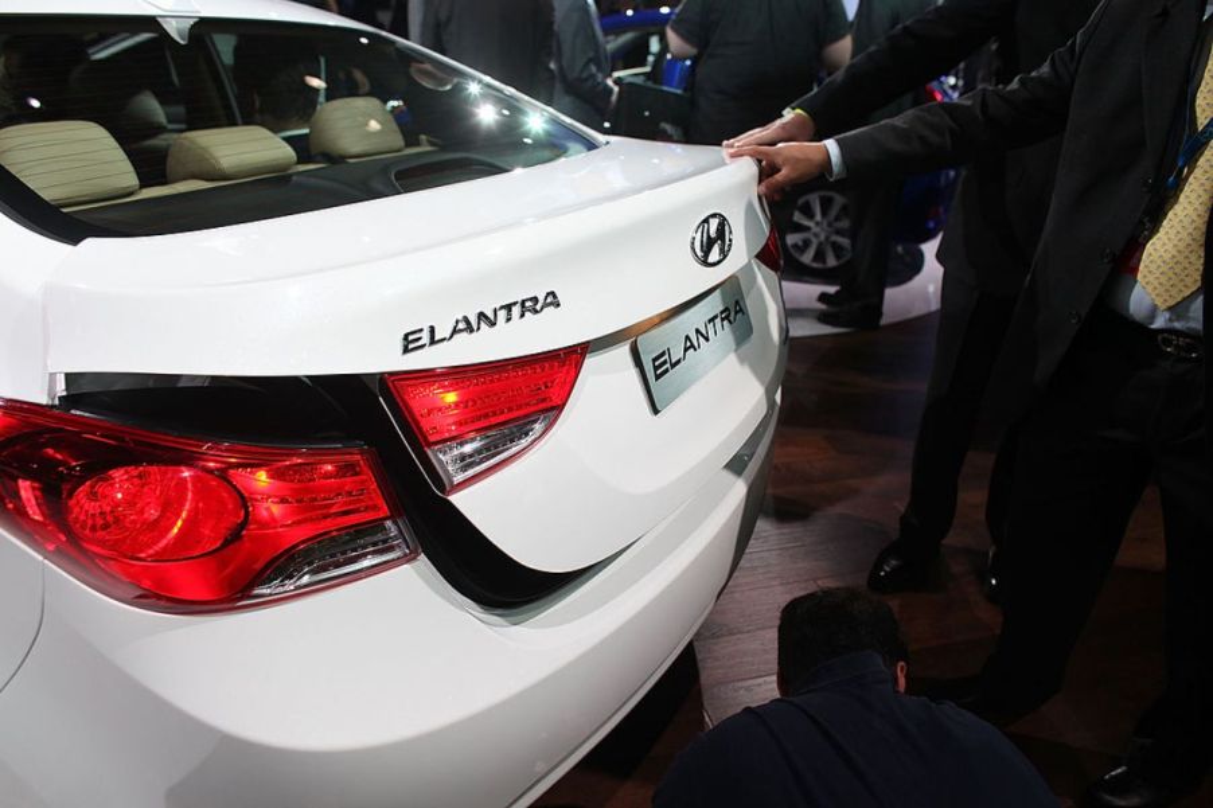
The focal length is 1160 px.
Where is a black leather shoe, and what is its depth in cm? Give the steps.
Position in the image: (1128, 791)
Edge pixels: (1087, 789), (1185, 795)
Span in pixels = sqrt((1185 - 1087)^2 + (795 - 789)^2) = 98 px
Actual span ≈ 21.7 cm
Depth = focal length * actual span / span in pixels = 1160 * 21.7 / 98 = 256.9 cm
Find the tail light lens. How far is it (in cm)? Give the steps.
Position in the image: (486, 410)
Edge pixels: (416, 434), (580, 371)
Span in pixels = sqrt((580 - 416)^2 + (434 - 371)^2) = 176 px
Actual span ≈ 27.0 cm
Depth = focal length * actual span / span in pixels = 1160 * 27.0 / 176 = 178.0 cm
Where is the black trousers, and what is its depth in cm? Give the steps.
Position in the image: (956, 414)
Edge pixels: (932, 554), (975, 288)
Span in pixels = sqrt((975 - 932)^2 + (554 - 288)^2) = 269 px
Actual span ≈ 72.2 cm
Depth = focal length * actual span / span in pixels = 1160 * 72.2 / 269 = 311.3 cm
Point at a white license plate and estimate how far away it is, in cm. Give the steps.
Position in the image: (693, 343)
Edge pixels: (646, 386), (744, 295)
Span in pixels = sqrt((744 - 646)^2 + (386 - 295)^2) = 134 px
Actual span ≈ 24.8 cm
Depth = focal length * actual span / span in pixels = 1160 * 24.8 / 134 = 214.7 cm
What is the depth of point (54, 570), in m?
1.678
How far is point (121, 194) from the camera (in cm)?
244.6
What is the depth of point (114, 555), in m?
1.665
